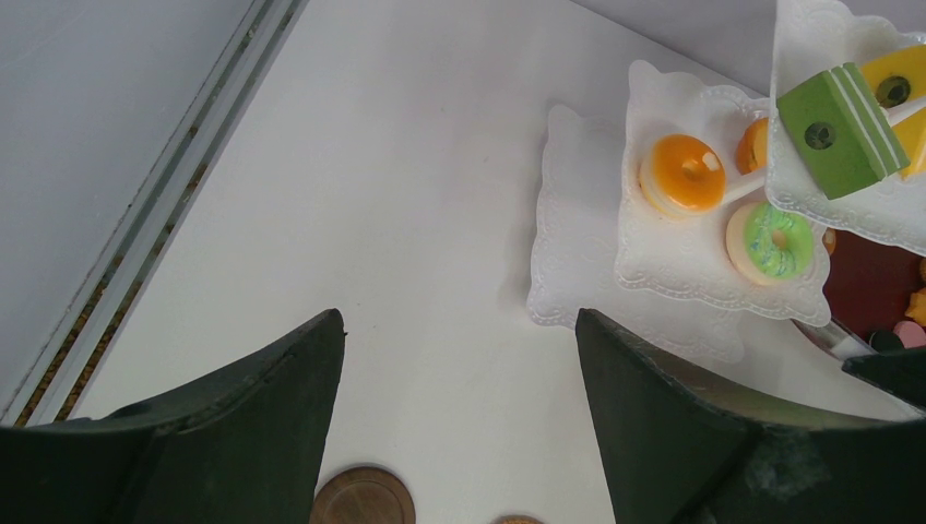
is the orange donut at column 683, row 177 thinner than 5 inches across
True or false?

True.

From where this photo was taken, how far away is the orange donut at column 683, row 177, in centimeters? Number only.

35.6

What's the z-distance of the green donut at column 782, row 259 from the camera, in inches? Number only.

14.3

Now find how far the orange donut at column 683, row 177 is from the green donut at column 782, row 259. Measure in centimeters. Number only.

10.4

